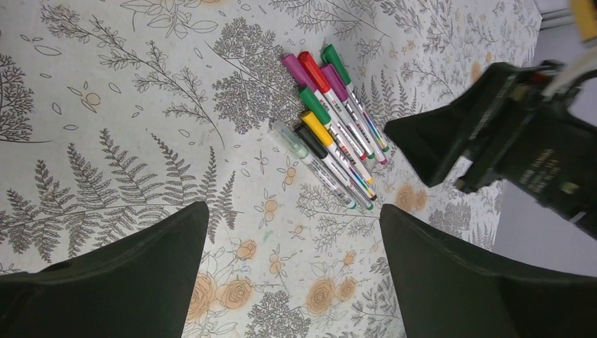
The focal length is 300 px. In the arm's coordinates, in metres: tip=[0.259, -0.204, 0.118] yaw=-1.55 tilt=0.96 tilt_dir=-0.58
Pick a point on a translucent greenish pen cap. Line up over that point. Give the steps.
Translucent greenish pen cap: pixel (286, 137)
Spot straight below the gripper: (207, 181)
Gap right in the picture ≈ 0.071 m
Gap up in the picture ≈ 0.033 m
Picture right, in the arm's axes = (cos(yaw), sin(yaw)) = (cos(-1.55), sin(-1.55)) = (0.021, -1.000)
Picture up, in the arm's axes = (-sin(yaw), cos(yaw)) = (1.000, 0.021)
Move = gap right × picture right + gap up × picture up = 0.071 × (0.021, -1.000) + 0.033 × (1.000, 0.021) = (0.034, -0.070) m
Goal = tip + move = (0.259, -0.204) + (0.034, -0.070) = (0.293, -0.274) m
Distance to move = √(0.034² + (-0.070)²) = 0.078 m
Lined up already (within 0.02 m)? 0.078 ≥ 0.02, so no
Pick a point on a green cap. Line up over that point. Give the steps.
Green cap: pixel (330, 56)
Spot straight below the gripper: (207, 181)
Gap right in the picture ≈ 0.119 m
Gap up in the picture ≈ 0.110 m
Picture right, in the arm's axes = (cos(yaw), sin(yaw)) = (cos(-1.55), sin(-1.55)) = (0.021, -1.000)
Picture up, in the arm's axes = (-sin(yaw), cos(yaw)) = (1.000, 0.021)
Move = gap right × picture right + gap up × picture up = 0.119 × (0.021, -1.000) + 0.110 × (1.000, 0.021) = (0.112, -0.117) m
Goal = tip + move = (0.259, -0.204) + (0.112, -0.117) = (0.371, -0.321) m
Distance to move = √(0.112² + (-0.117)²) = 0.162 m
Lined up already (within 0.02 m)? 0.162 ≥ 0.02, so no
